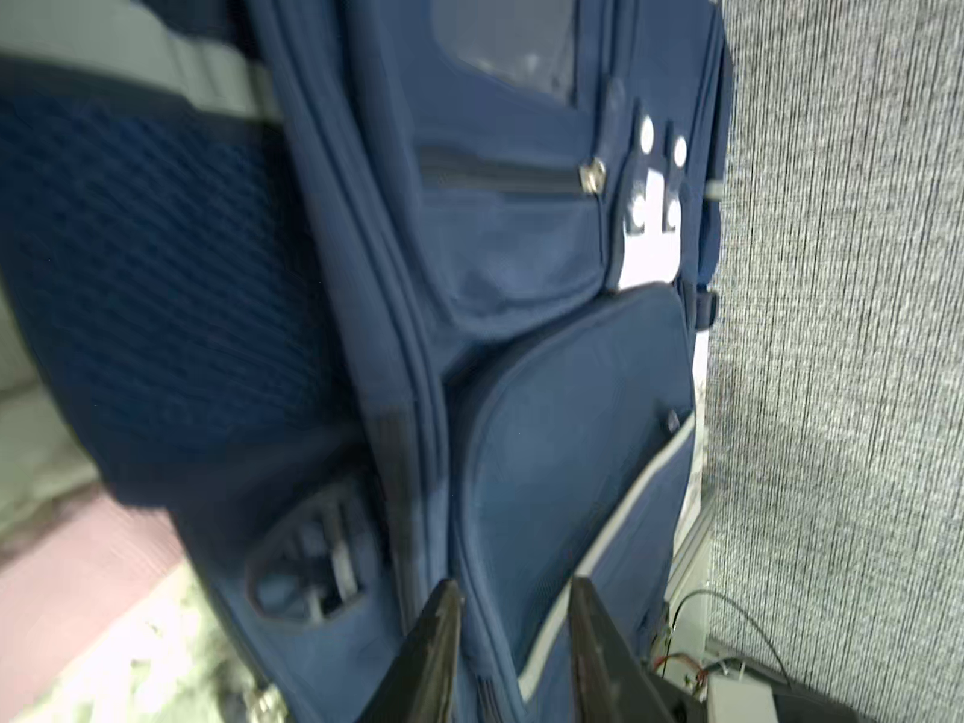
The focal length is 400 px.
the metal zipper slider at pixel (594, 174) left/right of gripper ... Right
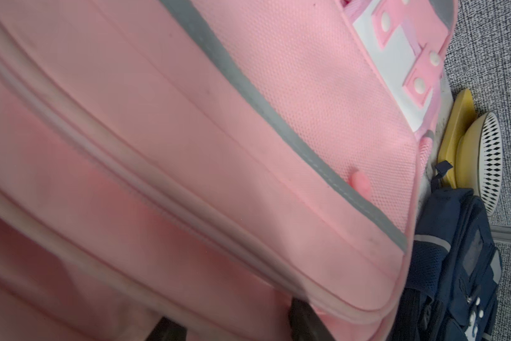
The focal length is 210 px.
the backpack at pixel (448, 304) left/right of gripper ... Right
